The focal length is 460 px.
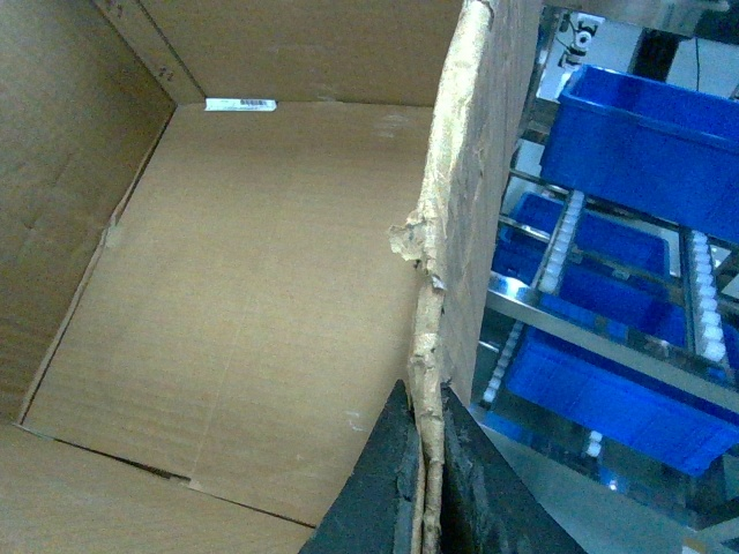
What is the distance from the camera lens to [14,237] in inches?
11.59

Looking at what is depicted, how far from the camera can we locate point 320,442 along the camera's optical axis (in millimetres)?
265

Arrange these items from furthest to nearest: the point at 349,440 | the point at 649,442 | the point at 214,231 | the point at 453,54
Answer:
the point at 649,442 → the point at 214,231 → the point at 349,440 → the point at 453,54

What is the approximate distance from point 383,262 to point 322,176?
8.9cm

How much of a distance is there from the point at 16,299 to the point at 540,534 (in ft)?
1.150

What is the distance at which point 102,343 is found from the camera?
1.045 feet

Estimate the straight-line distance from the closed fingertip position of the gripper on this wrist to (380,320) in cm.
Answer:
18.8

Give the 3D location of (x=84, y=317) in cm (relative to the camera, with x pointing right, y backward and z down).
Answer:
(-21.1, -33.0, 2.3)

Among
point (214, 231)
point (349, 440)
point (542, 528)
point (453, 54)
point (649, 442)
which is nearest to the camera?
point (542, 528)

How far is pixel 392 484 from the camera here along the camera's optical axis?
0.068 m

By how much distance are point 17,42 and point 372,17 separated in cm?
21.8

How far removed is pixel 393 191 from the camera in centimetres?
32.7

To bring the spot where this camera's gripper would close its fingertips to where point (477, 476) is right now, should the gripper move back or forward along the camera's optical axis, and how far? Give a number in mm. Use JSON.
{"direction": "back", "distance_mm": 31}

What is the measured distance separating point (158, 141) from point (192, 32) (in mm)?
98

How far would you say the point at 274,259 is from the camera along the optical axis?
323 mm

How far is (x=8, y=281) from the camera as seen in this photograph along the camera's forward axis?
0.961 feet

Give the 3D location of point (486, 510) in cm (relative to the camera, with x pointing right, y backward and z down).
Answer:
(1.5, -6.4, 3.1)

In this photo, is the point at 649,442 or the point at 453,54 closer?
the point at 453,54

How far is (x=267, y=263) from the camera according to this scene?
322mm

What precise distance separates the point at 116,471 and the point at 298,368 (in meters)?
0.114

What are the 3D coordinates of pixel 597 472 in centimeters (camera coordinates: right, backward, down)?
(42.5, -89.6, 36.3)

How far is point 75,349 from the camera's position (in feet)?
1.050

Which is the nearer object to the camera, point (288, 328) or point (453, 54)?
point (453, 54)

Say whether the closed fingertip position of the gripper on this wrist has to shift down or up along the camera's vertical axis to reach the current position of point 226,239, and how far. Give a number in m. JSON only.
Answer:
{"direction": "up", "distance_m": 0.057}

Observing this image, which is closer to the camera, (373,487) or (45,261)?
(373,487)

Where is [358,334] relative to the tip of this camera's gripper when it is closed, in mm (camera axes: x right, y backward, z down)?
(-22, -187, 7)

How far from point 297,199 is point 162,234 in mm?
108
